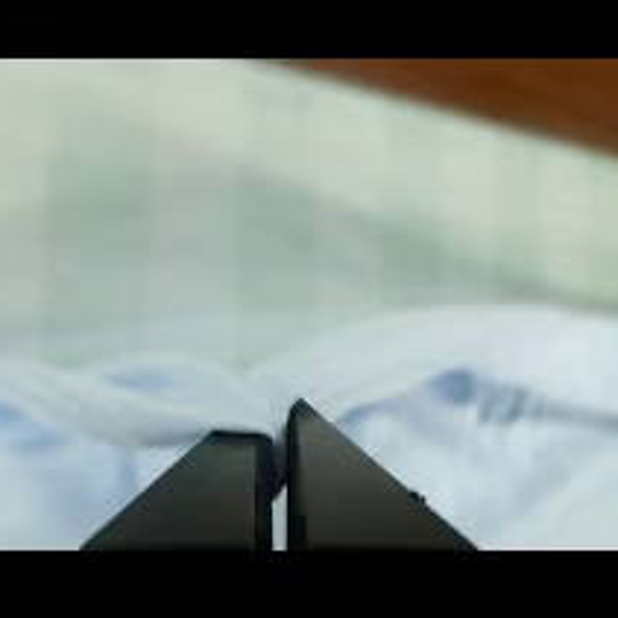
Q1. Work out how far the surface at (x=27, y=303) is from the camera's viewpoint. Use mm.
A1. 250

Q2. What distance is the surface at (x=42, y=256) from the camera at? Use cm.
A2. 25.3

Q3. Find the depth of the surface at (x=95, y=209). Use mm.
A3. 264

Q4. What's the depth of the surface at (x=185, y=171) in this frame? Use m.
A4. 0.285

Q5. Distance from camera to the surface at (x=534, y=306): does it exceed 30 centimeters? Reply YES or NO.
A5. YES

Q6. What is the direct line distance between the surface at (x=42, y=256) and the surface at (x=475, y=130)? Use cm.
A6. 23.5

